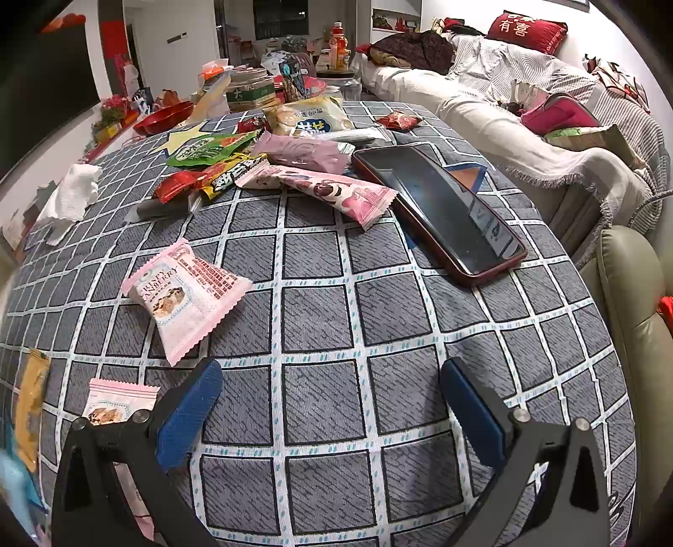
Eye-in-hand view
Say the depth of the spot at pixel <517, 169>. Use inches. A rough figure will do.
Close to 21 inches.
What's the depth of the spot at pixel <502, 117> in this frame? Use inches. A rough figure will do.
The spot at pixel <502, 117> sits about 27 inches away.
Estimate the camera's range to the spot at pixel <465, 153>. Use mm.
It's roughly 250 millimeters from the lens.
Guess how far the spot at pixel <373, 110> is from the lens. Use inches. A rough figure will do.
It's roughly 13 inches from the lens.
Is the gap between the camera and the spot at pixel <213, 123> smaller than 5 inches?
no
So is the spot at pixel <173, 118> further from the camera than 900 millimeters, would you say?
no
